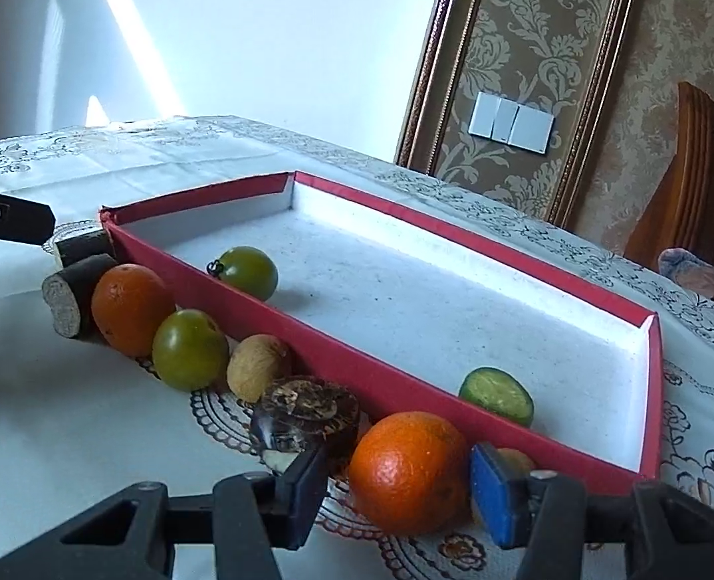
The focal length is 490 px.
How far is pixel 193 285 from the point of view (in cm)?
23.8

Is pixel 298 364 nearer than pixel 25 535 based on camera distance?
No

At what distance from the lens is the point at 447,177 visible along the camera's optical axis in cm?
97.7

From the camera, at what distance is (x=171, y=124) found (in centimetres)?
71.2

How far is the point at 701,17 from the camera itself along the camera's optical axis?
2.850ft

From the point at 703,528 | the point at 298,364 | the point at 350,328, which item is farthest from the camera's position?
the point at 350,328

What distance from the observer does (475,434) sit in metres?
0.18

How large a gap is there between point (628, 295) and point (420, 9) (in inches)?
27.94

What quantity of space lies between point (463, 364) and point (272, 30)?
34.09 inches

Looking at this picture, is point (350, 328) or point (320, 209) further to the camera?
point (320, 209)

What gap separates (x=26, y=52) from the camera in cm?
82.4

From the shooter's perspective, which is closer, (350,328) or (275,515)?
(275,515)

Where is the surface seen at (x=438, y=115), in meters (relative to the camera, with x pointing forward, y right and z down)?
(0.914, 0.152, -0.341)

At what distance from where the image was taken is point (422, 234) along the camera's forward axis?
1.229ft

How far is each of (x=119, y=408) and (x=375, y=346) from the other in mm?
133

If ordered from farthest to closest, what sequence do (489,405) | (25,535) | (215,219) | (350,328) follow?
(215,219)
(350,328)
(489,405)
(25,535)

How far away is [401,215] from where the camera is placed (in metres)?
0.38

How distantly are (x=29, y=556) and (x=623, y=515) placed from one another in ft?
0.33

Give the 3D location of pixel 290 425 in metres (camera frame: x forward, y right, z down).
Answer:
(0.168, -0.024, 0.047)

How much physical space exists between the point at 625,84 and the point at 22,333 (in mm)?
1182

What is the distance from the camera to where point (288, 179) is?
0.41 meters

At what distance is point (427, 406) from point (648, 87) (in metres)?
1.14

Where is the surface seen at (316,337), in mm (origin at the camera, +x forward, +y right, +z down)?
(205, -17, 20)
